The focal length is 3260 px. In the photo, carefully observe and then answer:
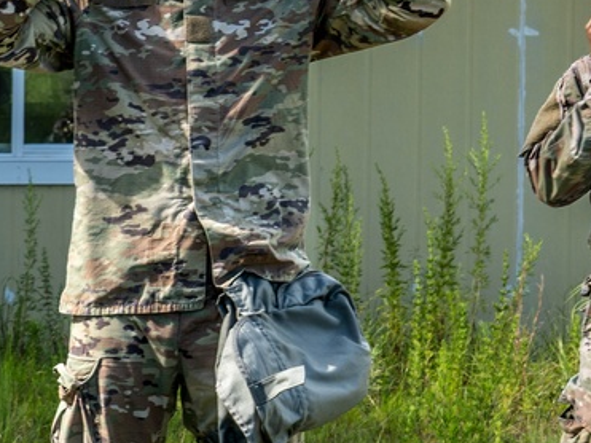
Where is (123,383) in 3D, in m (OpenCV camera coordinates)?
(-0.41, 0.39, 7.85)

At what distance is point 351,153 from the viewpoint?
52.6 ft

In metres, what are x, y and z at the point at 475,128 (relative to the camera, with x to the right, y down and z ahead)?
(0.89, -0.46, 16.11)

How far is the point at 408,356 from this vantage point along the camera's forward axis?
13730mm

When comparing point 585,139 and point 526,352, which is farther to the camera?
point 526,352

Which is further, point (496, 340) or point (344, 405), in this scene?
point (496, 340)

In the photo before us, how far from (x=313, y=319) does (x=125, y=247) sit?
1.70 feet

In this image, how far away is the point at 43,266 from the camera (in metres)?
15.5

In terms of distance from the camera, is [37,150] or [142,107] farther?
[37,150]

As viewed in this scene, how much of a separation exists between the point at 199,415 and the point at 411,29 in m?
1.10

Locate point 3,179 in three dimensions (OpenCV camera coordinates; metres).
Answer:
(-1.40, -0.20, 15.62)

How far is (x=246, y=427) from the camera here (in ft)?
23.8

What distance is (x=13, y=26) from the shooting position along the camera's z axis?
7903 mm

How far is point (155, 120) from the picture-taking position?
26.5 feet

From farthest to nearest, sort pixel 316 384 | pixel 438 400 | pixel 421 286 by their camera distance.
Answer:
1. pixel 421 286
2. pixel 438 400
3. pixel 316 384

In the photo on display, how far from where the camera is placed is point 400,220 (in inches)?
629

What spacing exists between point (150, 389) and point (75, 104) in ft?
2.47

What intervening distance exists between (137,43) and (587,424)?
1.64 m

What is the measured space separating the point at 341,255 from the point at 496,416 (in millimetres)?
2761

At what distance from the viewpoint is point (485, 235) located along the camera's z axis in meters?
15.4

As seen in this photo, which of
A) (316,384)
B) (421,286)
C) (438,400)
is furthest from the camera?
(421,286)

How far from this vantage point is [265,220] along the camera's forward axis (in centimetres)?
795

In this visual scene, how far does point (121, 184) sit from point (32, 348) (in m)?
6.82
